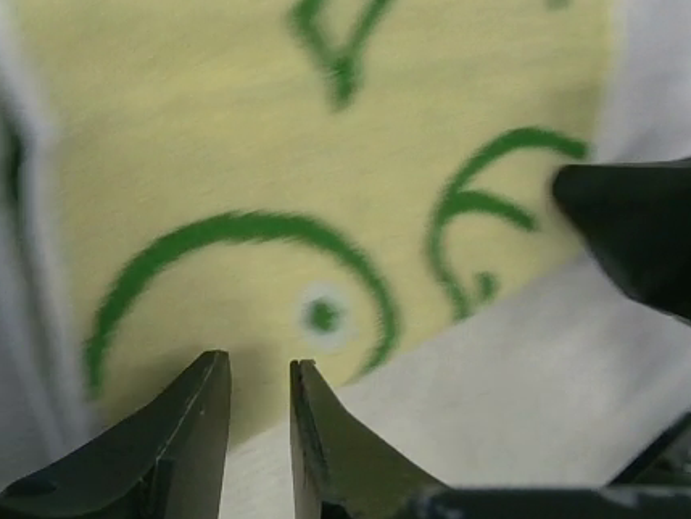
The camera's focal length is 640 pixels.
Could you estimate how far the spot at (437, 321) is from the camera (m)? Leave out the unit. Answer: 0.237
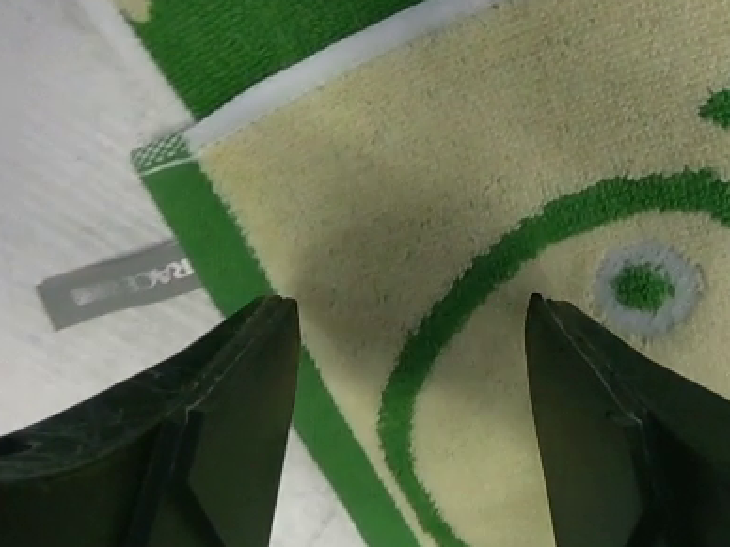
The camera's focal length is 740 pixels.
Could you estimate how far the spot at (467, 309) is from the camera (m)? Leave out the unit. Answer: 0.158
